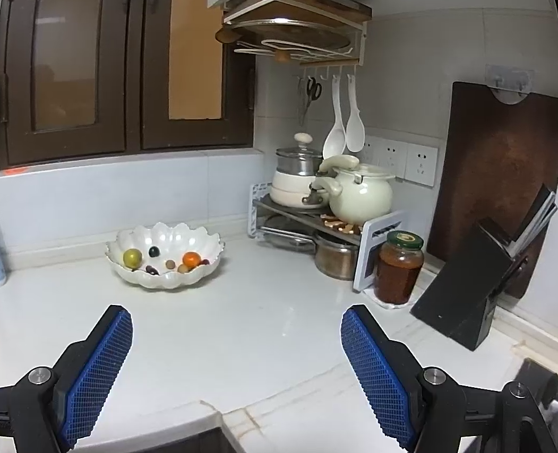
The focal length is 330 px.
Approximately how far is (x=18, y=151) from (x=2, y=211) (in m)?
0.16

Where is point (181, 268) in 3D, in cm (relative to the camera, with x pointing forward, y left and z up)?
(72.0, 22.1, -9.6)

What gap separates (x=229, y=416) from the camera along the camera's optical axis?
388 millimetres

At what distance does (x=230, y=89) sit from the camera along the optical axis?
0.92 meters

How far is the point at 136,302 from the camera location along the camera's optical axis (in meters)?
0.61

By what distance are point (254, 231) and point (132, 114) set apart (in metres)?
0.49

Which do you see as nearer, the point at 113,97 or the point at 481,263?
the point at 481,263

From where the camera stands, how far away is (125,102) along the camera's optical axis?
761 millimetres

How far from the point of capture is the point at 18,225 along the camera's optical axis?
631 mm

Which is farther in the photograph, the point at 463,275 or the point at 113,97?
the point at 113,97

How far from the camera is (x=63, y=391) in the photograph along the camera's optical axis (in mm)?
62

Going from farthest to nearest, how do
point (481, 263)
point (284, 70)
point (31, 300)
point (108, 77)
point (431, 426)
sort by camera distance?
point (284, 70)
point (108, 77)
point (31, 300)
point (481, 263)
point (431, 426)

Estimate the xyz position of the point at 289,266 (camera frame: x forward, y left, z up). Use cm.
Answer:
(84.0, -2.7, -10.2)

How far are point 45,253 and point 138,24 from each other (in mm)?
667

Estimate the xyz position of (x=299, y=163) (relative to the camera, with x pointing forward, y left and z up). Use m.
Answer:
(0.831, -0.053, 0.161)

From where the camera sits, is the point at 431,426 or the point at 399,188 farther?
the point at 399,188

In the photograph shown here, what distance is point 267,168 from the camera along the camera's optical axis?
101.5 cm

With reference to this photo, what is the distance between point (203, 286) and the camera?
70.8 cm

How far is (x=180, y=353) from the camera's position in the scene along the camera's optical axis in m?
0.50

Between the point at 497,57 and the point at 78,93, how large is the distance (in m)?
1.00

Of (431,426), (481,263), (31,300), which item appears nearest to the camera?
(431,426)

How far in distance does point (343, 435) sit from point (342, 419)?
29mm

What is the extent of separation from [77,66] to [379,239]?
2.833ft
